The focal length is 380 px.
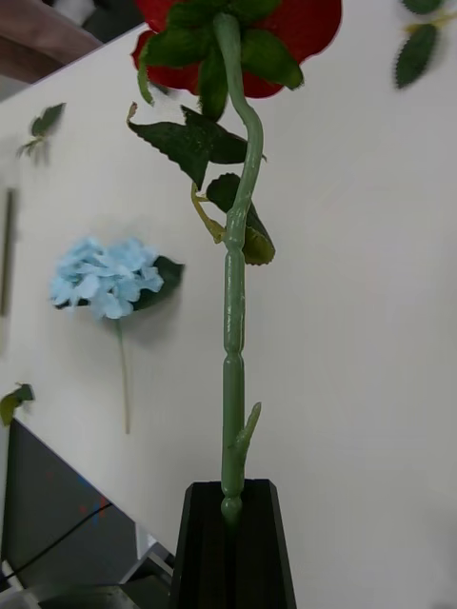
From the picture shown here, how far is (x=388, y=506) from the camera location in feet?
1.041

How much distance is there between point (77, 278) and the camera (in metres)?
0.505

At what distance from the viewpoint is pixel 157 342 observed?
0.514 metres

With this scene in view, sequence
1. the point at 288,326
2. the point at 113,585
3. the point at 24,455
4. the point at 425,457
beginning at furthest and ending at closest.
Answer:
the point at 24,455 → the point at 113,585 → the point at 288,326 → the point at 425,457

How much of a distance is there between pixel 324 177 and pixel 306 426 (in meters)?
0.243

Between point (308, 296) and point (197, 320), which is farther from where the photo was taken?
point (197, 320)

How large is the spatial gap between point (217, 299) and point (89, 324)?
0.289 m

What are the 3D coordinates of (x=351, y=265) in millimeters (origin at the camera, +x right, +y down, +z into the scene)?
(116, -37, 340)

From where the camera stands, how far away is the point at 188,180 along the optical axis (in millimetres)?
476

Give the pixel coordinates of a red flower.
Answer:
(234,370)

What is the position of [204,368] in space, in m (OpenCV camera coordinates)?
(-0.024, 0.077, 0.457)

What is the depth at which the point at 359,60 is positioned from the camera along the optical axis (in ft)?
1.099

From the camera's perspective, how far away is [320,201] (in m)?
0.360

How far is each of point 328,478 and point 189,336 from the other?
225 millimetres

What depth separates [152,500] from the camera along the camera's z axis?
20.50 inches

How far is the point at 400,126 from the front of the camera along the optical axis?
12.31 inches

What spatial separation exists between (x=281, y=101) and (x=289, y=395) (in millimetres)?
305

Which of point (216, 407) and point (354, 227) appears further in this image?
point (216, 407)
